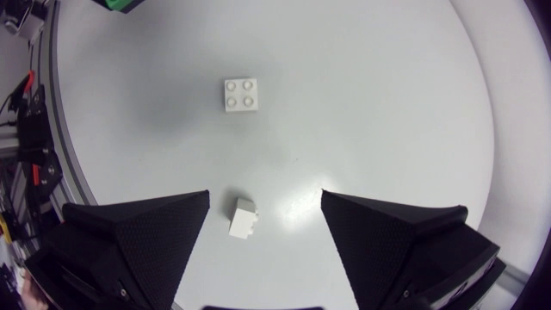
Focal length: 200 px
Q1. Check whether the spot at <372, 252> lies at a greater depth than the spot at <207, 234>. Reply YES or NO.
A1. NO

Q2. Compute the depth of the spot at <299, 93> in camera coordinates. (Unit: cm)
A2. Its depth is about 20.4 cm.

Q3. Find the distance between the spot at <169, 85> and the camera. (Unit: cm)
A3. Depth: 19.0 cm.

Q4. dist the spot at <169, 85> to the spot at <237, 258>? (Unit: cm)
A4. They're about 22.0 cm apart.

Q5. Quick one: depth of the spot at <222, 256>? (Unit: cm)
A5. 21.0 cm.

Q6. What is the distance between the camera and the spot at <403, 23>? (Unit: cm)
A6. About 21.1 cm from the camera.

